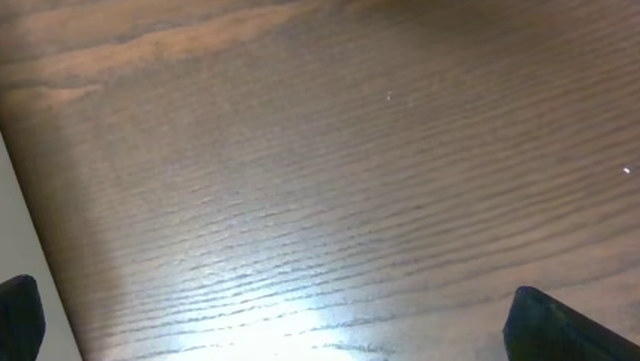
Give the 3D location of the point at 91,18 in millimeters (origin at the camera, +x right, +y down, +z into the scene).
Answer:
(-126, -89, 250)

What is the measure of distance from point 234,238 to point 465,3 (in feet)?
0.562

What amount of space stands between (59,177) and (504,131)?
241 millimetres

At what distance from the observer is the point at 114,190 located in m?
0.261

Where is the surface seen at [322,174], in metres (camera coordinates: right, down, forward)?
(0.001, -0.003, 0.258)

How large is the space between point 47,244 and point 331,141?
0.564 ft

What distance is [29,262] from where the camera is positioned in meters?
0.249

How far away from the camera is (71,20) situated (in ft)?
0.821

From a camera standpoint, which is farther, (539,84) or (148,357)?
(148,357)

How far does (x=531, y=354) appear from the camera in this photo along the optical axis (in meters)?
0.094

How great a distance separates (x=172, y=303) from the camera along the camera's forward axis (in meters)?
0.268

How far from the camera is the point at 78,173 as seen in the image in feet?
0.855

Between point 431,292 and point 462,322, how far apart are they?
22mm

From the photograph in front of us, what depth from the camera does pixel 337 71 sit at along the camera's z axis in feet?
0.826

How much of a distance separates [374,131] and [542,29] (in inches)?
3.79

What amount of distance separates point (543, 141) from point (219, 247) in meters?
0.176

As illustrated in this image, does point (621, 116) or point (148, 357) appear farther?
point (148, 357)

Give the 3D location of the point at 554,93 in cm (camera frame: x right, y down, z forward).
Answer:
(11.6, -4.4, 25.1)

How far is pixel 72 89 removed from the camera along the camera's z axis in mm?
255

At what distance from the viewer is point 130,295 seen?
26.8 centimetres
